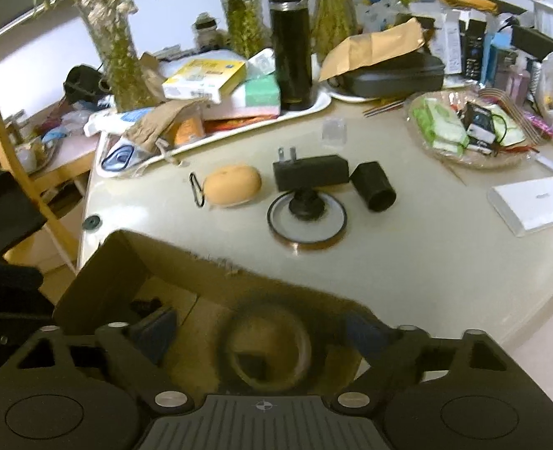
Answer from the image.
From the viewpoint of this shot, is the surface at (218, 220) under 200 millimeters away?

Nope

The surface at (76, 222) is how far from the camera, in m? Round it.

0.79 meters from the camera.

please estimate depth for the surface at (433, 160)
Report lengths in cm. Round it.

It's roughly 41 centimeters from the lens.

